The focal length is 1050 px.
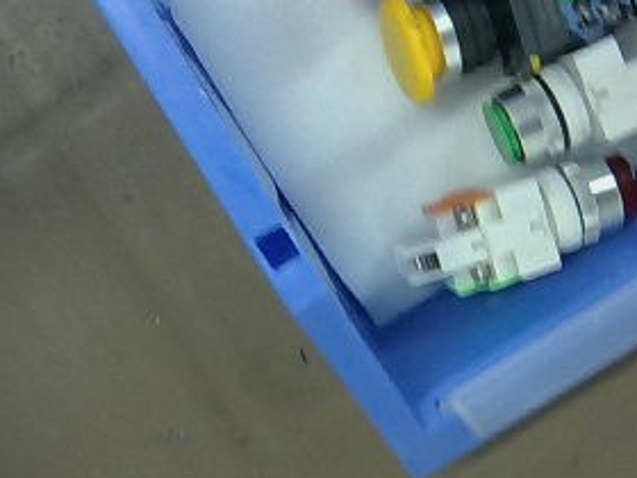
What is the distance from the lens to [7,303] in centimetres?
39.9

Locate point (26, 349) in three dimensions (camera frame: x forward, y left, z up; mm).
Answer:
(402, 113, -43)

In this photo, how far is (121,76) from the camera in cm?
39.3

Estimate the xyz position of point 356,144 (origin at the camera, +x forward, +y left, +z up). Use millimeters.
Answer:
(385, -13, 34)

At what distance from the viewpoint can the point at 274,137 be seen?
0.385 metres

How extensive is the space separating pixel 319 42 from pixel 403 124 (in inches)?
1.66

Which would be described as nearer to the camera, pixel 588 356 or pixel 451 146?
pixel 588 356

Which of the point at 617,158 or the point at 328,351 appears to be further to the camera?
the point at 617,158

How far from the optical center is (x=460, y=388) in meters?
0.328

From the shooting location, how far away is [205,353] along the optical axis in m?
0.406

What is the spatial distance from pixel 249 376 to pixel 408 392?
0.088 metres

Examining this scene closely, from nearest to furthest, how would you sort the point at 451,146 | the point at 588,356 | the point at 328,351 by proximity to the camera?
the point at 328,351
the point at 588,356
the point at 451,146

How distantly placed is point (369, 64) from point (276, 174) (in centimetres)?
5.2

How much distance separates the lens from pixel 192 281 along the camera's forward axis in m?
0.403

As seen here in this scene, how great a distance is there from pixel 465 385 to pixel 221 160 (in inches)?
4.35

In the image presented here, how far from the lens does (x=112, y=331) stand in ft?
1.322

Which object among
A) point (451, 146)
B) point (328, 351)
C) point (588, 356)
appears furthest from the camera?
point (451, 146)

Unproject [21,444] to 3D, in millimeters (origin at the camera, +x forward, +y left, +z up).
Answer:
(406, 117, -81)

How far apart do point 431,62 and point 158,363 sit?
6.13 inches

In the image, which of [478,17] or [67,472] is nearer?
[478,17]

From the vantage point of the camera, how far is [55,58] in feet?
1.281

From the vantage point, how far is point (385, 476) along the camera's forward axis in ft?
1.365

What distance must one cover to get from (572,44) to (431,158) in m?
0.065
